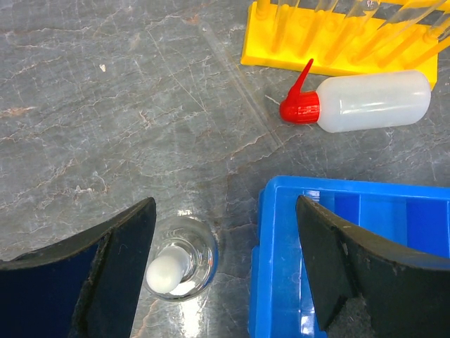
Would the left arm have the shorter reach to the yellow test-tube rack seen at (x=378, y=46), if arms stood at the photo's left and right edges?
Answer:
No.
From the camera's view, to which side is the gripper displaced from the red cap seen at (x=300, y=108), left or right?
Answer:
Left.
